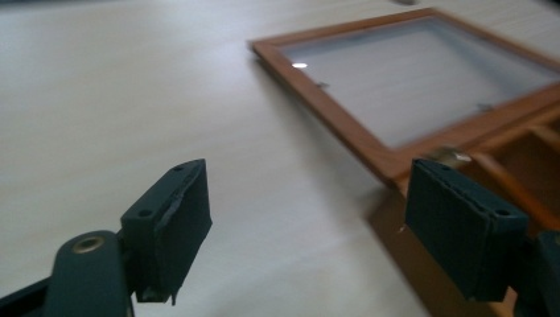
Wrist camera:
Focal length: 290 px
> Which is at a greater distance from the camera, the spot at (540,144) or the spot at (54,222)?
The spot at (540,144) is deeper.
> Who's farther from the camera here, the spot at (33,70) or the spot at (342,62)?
Farther: the spot at (342,62)
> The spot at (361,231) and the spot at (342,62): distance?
About 184mm.
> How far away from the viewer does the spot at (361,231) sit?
The depth is 194mm.
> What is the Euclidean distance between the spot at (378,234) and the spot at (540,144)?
~132mm
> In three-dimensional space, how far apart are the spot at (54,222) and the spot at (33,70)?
Roughly 147mm in a straight line.
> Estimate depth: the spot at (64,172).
Somewhere near 190mm.
